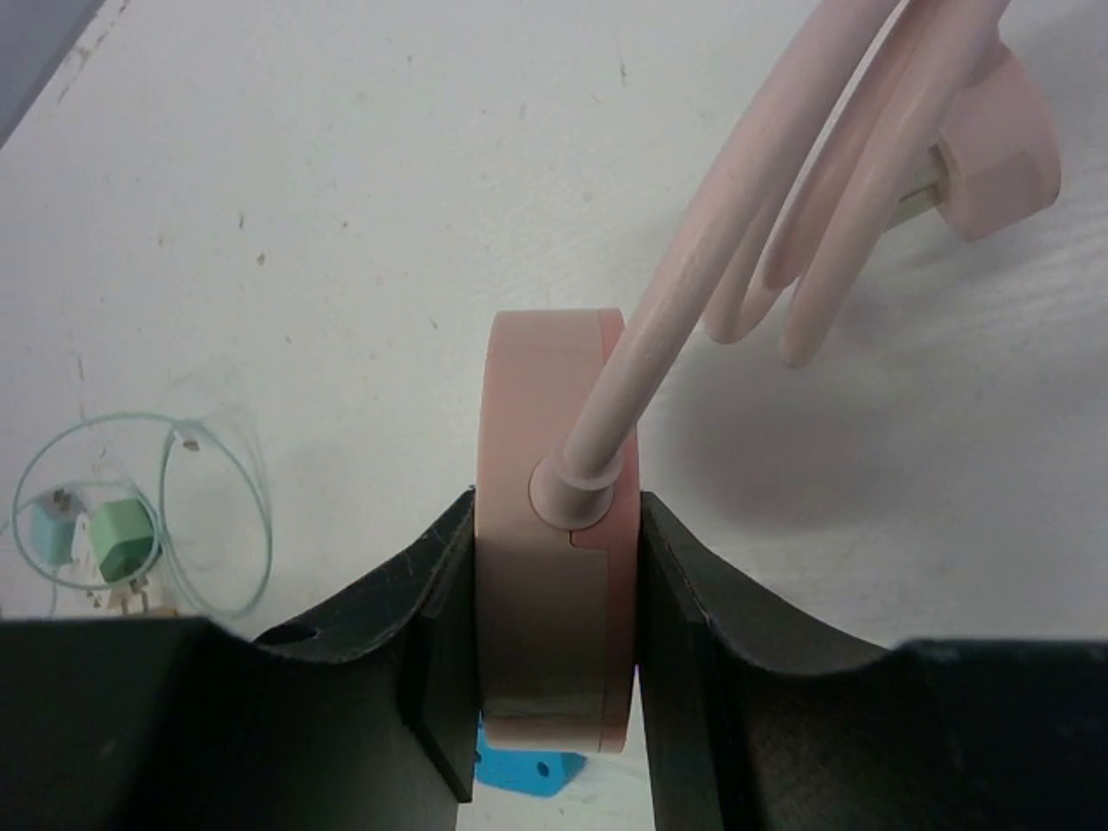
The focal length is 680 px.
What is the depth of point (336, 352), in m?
0.330
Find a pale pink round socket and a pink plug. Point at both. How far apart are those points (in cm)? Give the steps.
Pale pink round socket: at (546, 383), depth ≈ 12.3 cm
Pink plug: at (996, 156), depth ≈ 11.2 cm
Difference in the image plane ≈ 8.4 cm
Depth difference = 12.3 - 11.2 = 1.1 cm
Straight-line distance = sqrt(difference in the image plane^2 + depth difference^2) = sqrt(8.4^2 + 1.1^2) = 8.5 cm
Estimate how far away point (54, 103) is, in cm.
48.2
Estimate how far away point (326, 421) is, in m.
0.341
